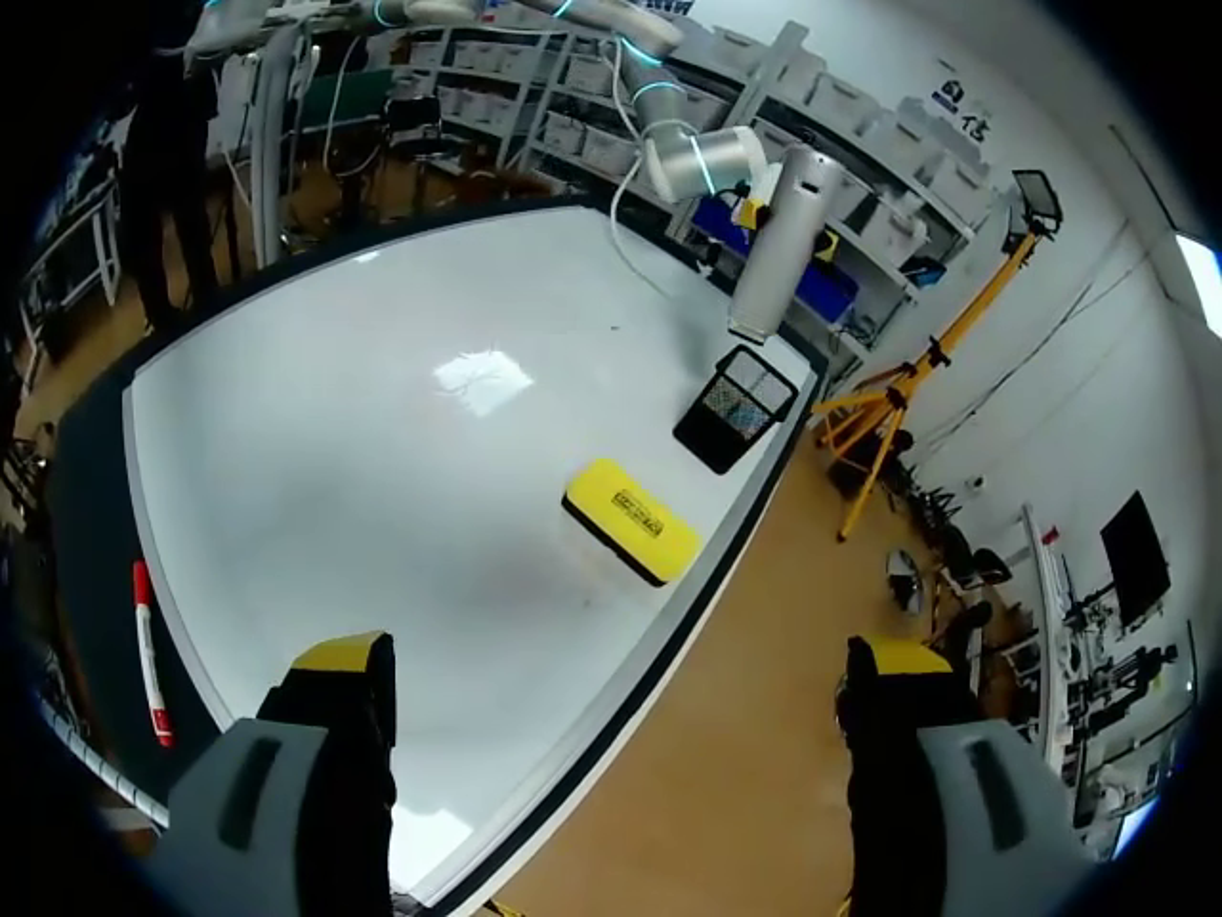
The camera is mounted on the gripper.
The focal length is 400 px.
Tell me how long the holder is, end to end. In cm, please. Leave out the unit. 12.1
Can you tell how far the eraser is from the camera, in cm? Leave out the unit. 30.7
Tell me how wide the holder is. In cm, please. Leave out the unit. 7.1
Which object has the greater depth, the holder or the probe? holder
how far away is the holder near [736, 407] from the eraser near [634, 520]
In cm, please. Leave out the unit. 14.8
